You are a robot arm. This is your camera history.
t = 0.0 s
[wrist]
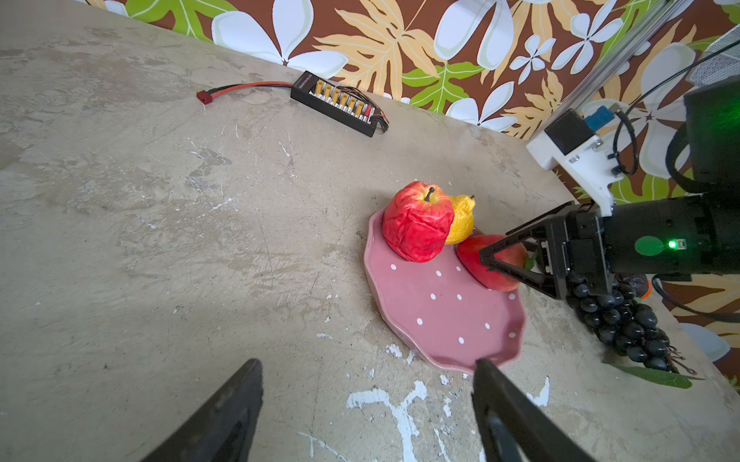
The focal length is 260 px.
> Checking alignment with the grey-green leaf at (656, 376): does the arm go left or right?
In the photo, the grey-green leaf at (656, 376) is found to the right of the gripper.
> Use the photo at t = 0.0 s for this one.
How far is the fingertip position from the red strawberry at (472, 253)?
The red strawberry at (472, 253) lies roughly 23.6cm from the fingertips.
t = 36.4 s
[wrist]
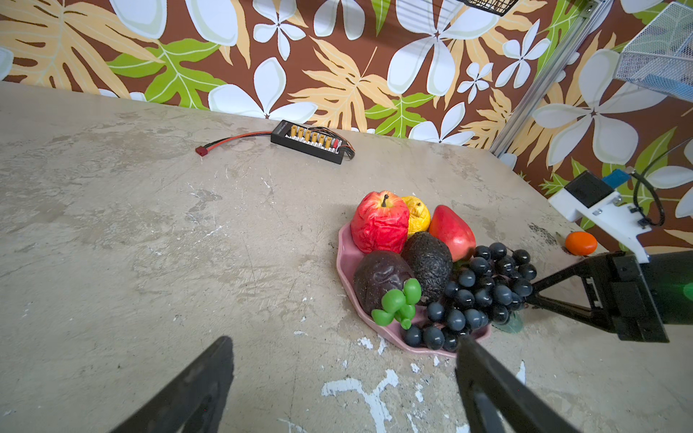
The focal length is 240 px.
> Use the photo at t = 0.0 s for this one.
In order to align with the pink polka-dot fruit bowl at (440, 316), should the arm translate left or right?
To bring the tool in line with the pink polka-dot fruit bowl at (440, 316), nudge it right.
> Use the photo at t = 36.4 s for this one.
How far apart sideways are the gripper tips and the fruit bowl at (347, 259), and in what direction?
Lining my fingers up with the fruit bowl at (347, 259) takes a sideways move of 0.3cm right.
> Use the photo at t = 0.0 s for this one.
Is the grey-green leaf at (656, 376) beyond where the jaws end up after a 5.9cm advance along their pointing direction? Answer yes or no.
Yes.
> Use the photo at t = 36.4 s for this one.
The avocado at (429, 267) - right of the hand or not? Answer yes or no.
Yes.
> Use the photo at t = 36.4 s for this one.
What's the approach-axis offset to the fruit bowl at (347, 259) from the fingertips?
Along the tool axis, the fruit bowl at (347, 259) sits beyond the tool tip by 17.0cm.
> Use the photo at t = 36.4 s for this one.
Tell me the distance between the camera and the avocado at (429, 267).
The camera depth at the avocado at (429, 267) is 25.3cm.
